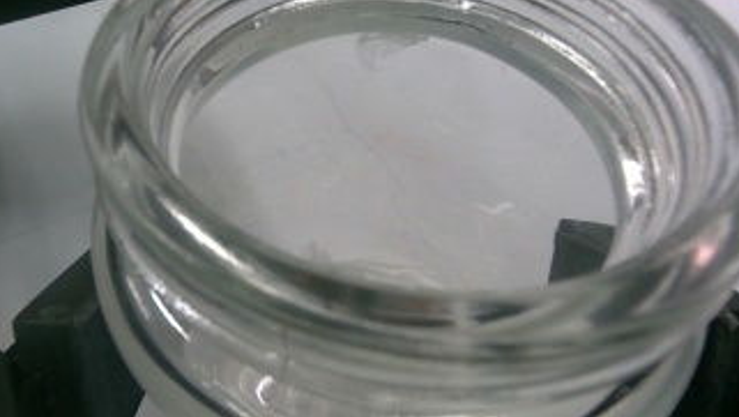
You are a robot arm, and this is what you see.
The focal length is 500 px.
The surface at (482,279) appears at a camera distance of 22.1 cm.
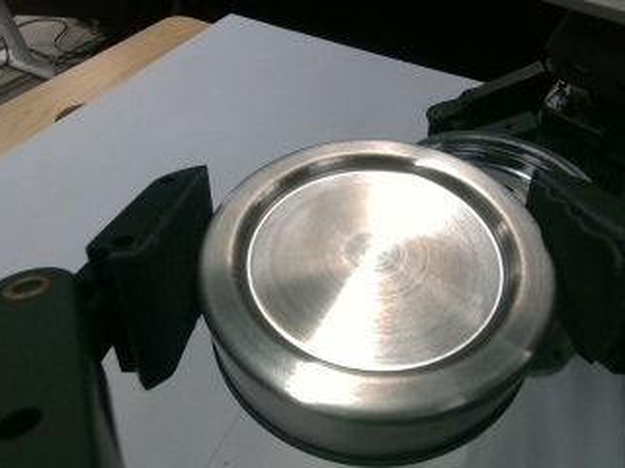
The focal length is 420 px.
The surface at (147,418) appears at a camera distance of 23.4 cm.
